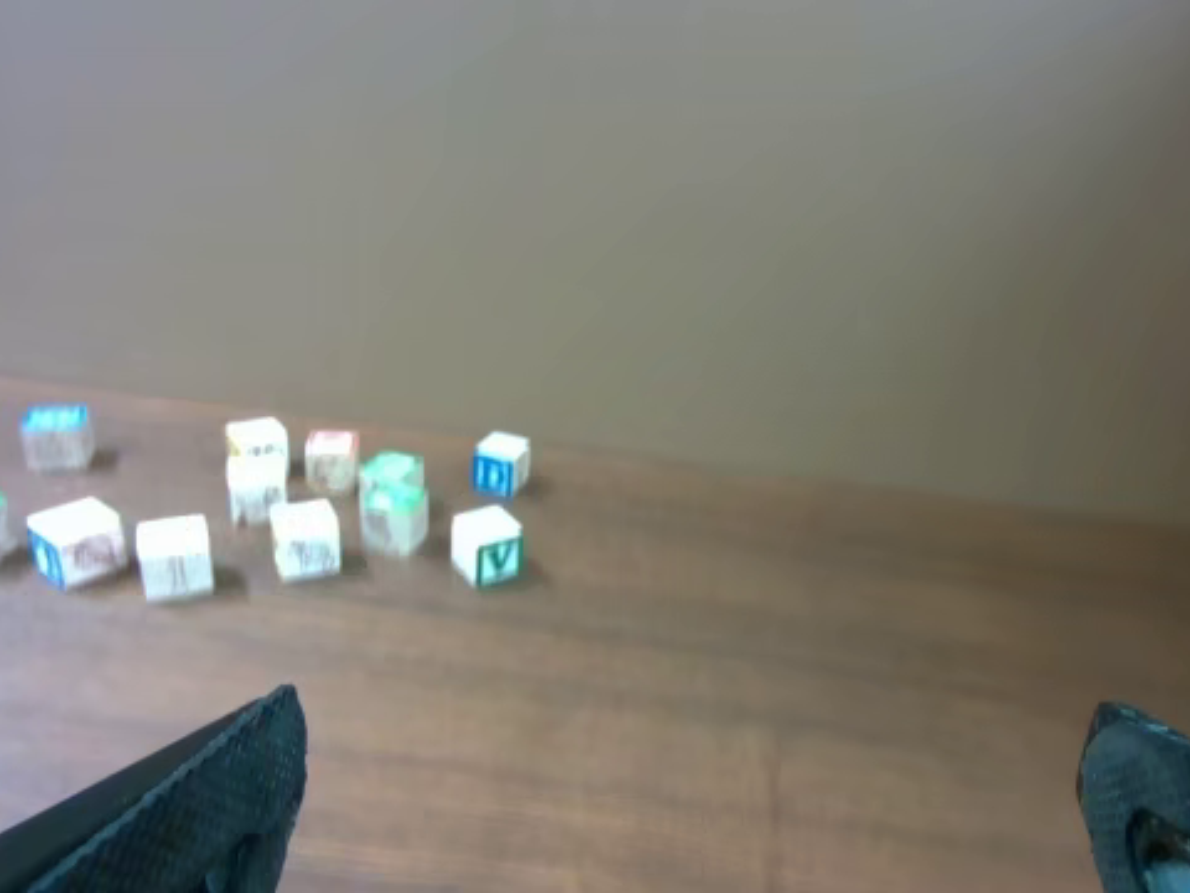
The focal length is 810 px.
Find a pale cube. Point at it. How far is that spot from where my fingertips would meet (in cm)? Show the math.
Where the fingertips would meet: pixel (692, 739), depth ≈ 9.5 cm
Pale cube: pixel (75, 532), depth ≈ 39.6 cm
Forward = object depth − fingertip depth = 39.6 − 9.5 = 30.1 cm
Right of the fingertips ≈ -30.7 cm
Down from the fingertips ≈ 0.9 cm
Distance = √(forward² + right² + down²) = √(30.1² + (-30.7)² + 0.9²) = 43.0 cm
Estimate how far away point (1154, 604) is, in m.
0.538
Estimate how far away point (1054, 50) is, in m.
0.521
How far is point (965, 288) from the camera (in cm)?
58.4
